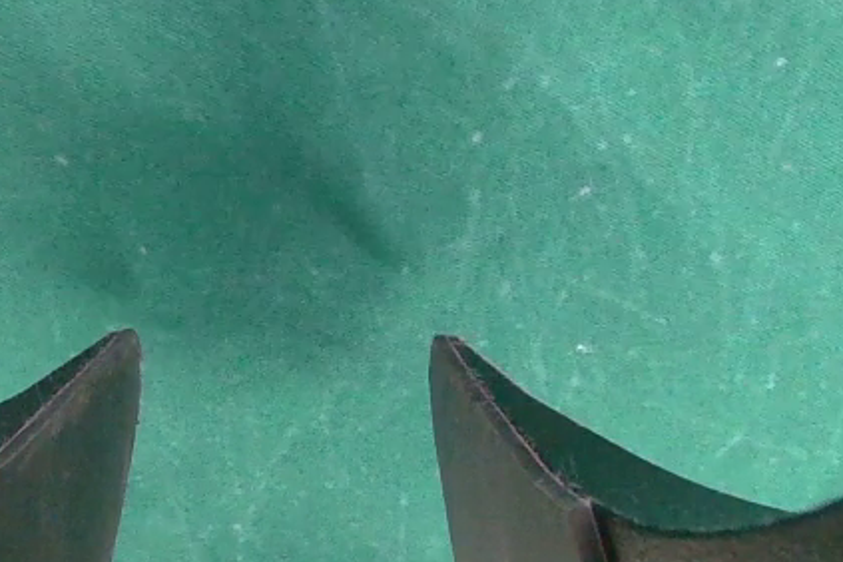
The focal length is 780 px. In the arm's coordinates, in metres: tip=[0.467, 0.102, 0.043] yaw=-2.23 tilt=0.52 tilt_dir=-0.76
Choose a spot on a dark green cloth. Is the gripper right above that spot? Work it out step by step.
Dark green cloth: at (293, 72)
Spot straight below the gripper: (281, 295)
Error right in the picture ≈ 0.003 m
Error up in the picture ≈ 0.048 m
Picture right, in the arm's axes = (cos(yaw), sin(yaw)) = (cos(-2.23), sin(-2.23)) = (-0.612, -0.790)
Picture up, in the arm's axes = (-sin(yaw), cos(yaw)) = (0.790, -0.612)
Move = error right × picture right + error up × picture up = 0.003 × (-0.612, -0.790) + 0.048 × (0.790, -0.612) = (0.036, -0.032) m
Target = tip + move = (0.467, 0.102) + (0.036, -0.032) = (0.503, 0.070) m
Length of the move = √(0.036² + (-0.032)²) = 0.048 m
Lined up (within 0.02 m)? 0.048 ≥ 0.02, so no
